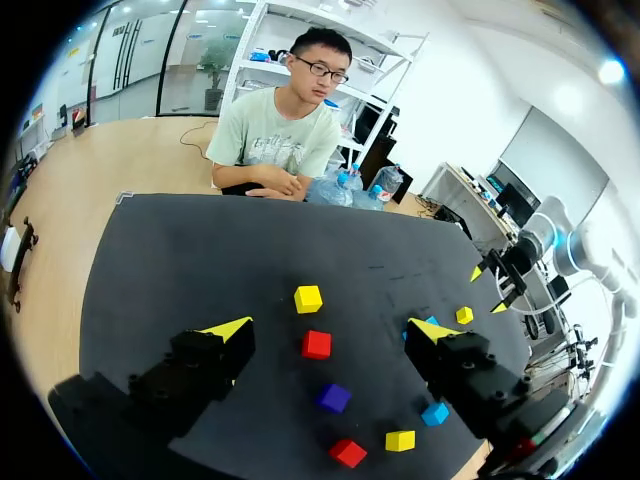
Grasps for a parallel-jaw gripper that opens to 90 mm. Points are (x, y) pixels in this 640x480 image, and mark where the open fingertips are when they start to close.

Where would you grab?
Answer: [[456, 308], [467, 325]]

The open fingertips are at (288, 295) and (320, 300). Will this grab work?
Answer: Yes

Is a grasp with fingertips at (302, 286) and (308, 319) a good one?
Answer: Yes

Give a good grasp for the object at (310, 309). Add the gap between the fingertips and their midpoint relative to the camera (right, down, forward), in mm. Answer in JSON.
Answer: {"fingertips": [[279, 301], [328, 299]], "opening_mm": 77, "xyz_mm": [-37, 84, 305]}

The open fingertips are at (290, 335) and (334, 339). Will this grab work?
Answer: Yes

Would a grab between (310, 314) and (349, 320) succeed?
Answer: No

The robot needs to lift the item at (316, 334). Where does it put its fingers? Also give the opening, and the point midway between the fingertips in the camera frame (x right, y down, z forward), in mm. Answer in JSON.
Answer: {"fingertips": [[295, 349], [329, 358]], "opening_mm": 49, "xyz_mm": [-23, 147, 253]}

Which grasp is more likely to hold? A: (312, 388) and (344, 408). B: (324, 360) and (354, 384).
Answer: A

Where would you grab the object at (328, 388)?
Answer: [[324, 380], [330, 417]]

